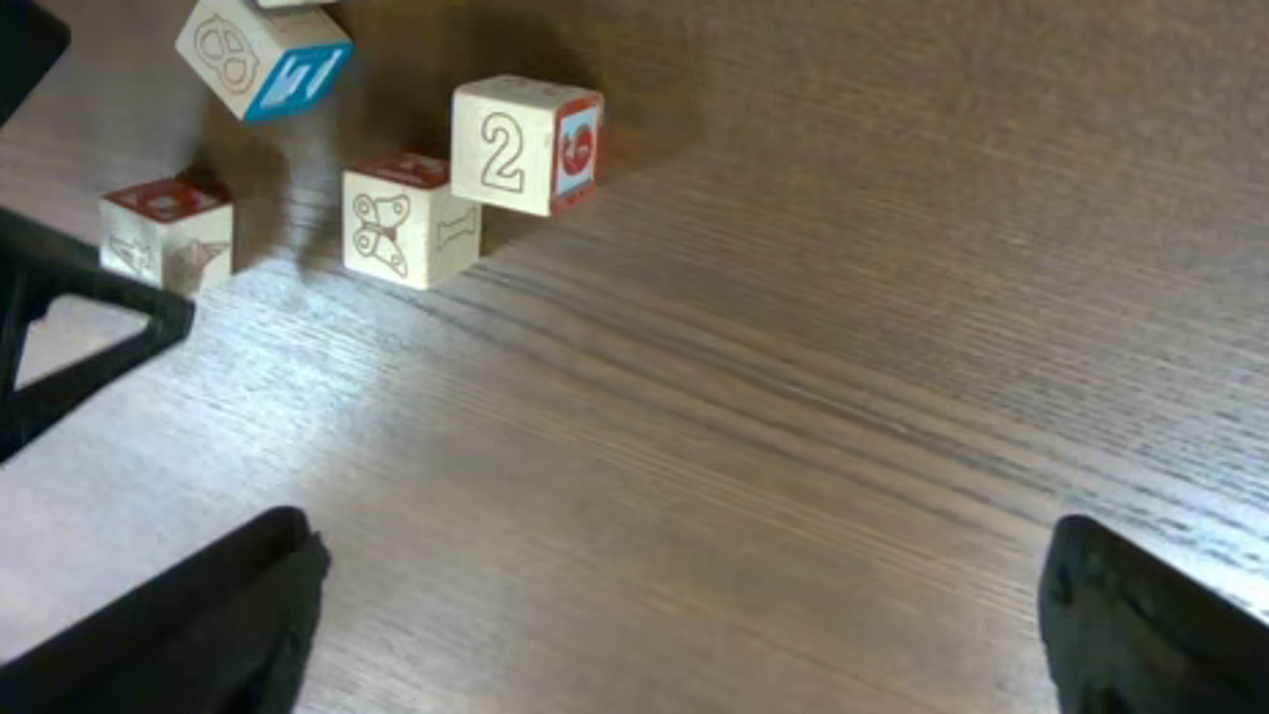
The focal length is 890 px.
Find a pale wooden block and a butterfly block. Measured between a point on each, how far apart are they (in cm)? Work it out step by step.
Pale wooden block: at (529, 124), depth ≈ 22.7 cm
Butterfly block: at (414, 225), depth ≈ 24.9 cm
Offset in the image plane ≈ 4.4 cm
Depth offset = 24.9 - 22.7 = 2.2 cm
Total distance = √(offset in the image plane² + depth offset²) = √(4.4² + 2.2²) = 4.9 cm
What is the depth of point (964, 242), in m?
0.228
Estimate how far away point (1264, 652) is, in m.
0.064
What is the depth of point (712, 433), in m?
0.270
